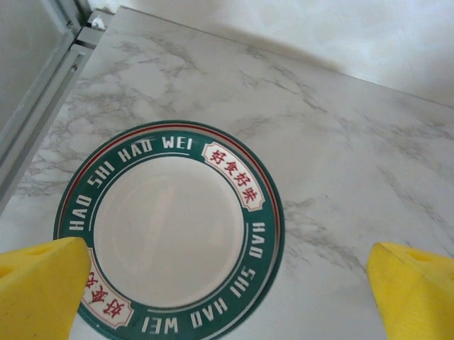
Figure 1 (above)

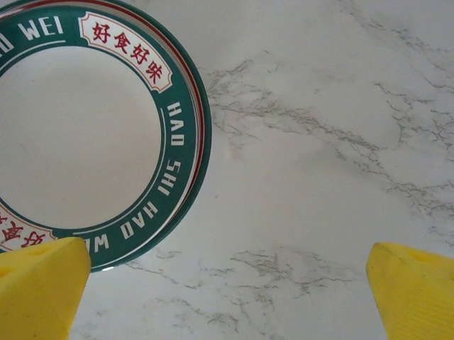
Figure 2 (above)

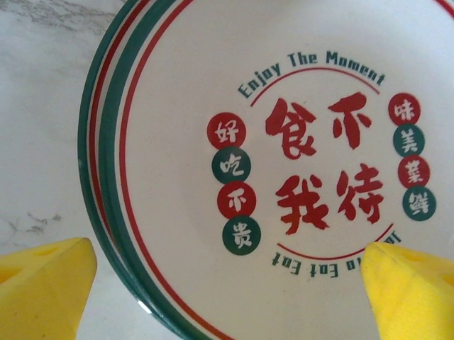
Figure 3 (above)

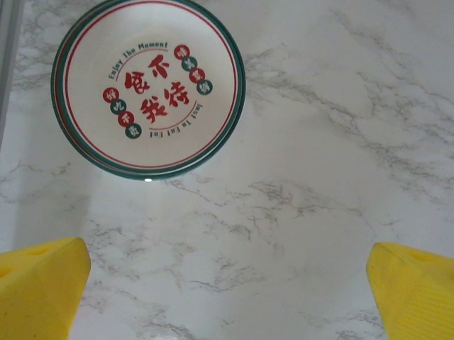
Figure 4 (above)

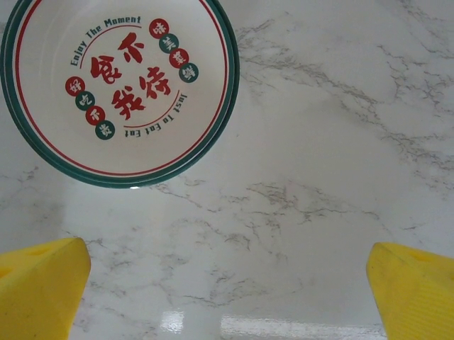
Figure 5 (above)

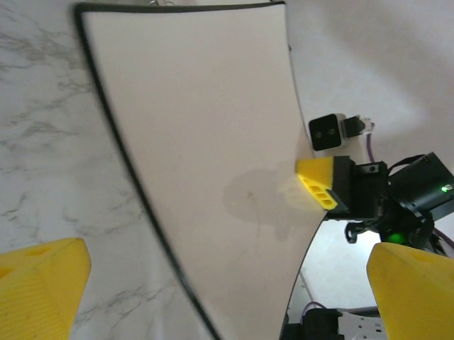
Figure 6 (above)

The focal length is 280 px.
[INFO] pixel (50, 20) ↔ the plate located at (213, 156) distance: 0.355 m.
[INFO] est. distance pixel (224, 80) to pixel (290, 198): 0.125 m.
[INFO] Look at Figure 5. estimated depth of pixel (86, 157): 0.229 m.
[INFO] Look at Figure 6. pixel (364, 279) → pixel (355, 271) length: 0.034 m.
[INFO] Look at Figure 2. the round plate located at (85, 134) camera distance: 0.200 m.
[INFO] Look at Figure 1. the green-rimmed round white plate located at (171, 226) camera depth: 0.246 m.
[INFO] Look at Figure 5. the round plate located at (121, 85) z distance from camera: 0.232 m.
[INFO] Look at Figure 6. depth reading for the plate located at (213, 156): 0.152 m.
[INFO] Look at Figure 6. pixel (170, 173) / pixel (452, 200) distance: 0.350 m.
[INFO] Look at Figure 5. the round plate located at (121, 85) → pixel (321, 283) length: 0.261 m.
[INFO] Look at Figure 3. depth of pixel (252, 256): 0.117 m.
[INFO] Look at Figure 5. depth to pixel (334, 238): 0.270 m.
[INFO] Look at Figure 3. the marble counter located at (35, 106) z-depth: 0.136 m.
